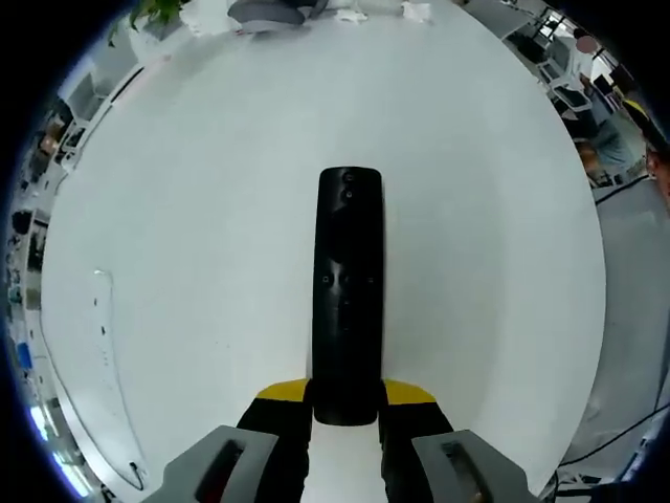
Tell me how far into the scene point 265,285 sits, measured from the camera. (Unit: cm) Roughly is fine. Around 12 centimeters
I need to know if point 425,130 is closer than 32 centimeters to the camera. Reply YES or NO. YES
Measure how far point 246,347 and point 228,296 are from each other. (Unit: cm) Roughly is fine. Around 3 centimeters
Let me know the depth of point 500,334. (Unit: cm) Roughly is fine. Around 12 centimeters
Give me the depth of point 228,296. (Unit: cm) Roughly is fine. Around 12 centimeters
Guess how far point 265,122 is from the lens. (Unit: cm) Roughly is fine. Around 14 centimeters
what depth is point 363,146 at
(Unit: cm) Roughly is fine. Around 14 centimeters
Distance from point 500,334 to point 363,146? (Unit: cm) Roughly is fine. Around 16 centimeters
